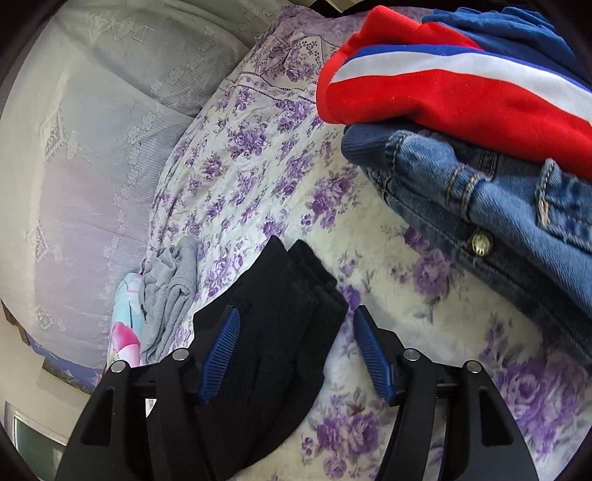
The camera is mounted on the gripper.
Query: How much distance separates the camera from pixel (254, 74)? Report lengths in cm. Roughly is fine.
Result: The camera is 35 cm from pixel (254, 74).
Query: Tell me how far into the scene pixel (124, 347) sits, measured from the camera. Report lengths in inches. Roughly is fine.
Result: Roughly 19 in from the viewpoint.
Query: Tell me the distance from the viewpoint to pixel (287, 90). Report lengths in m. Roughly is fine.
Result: Its depth is about 0.37 m.
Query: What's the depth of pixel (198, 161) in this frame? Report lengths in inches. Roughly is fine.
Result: I'd estimate 17 in.
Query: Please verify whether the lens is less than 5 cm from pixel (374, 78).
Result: no
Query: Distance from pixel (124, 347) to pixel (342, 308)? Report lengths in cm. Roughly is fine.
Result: It's about 68 cm.
